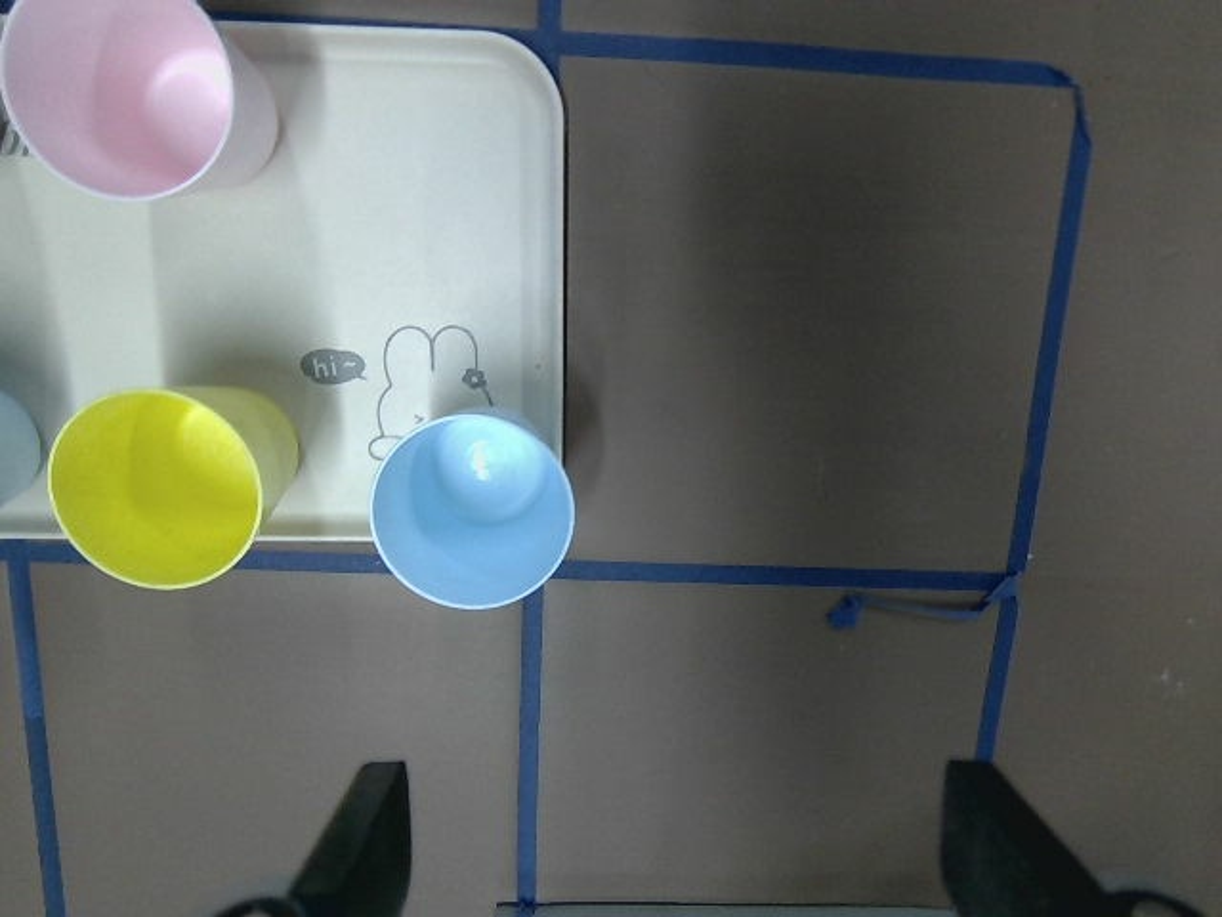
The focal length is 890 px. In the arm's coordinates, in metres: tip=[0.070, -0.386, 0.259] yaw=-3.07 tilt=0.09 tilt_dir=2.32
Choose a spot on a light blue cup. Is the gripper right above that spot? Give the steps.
Light blue cup: at (472, 514)
Where the gripper would land: (612, 480)
Gap right in the image ~ -0.066 m
Gap up in the image ~ -0.012 m
Image right, in the arm's axes = (cos(yaw), sin(yaw)) = (cos(-3.07), sin(-3.07)) = (-0.997, -0.072)
Image up, in the arm's axes = (-sin(yaw), cos(yaw)) = (0.072, -0.997)
Move = gap right * image right + gap up * image up = -0.066 * (-0.997, -0.072) + (-0.012) * (0.072, -0.997) = (0.065, 0.017) m
New position = tip + move = (0.070, -0.386) + (0.065, 0.017) = (0.135, -0.369) m
Distance to move = sqrt(0.065**2 + 0.017**2) = 0.067 m
Lined up (within 0.02 m)? 0.067 >= 0.02, so no
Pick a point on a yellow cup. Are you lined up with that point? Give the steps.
Yellow cup: at (167, 478)
Where the gripper would land: (612, 480)
Gap right in the image ~ -0.193 m
Gap up in the image ~ 0.014 m
Image right, in the arm's axes = (cos(yaw), sin(yaw)) = (cos(-3.07), sin(-3.07)) = (-0.997, -0.072)
Image up, in the arm's axes = (-sin(yaw), cos(yaw)) = (0.072, -0.997)
Move = gap right * image right + gap up * image up = -0.193 * (-0.997, -0.072) + 0.014 * (0.072, -0.997) = (0.193, 0.000) m
New position = tip + move = (0.070, -0.386) + (0.193, 0.000) = (0.263, -0.386) m
Distance to move = sqrt(0.193**2 + 0.000**2) = 0.193 m
Lined up (within 0.02 m)? 0.193 >= 0.02, so no
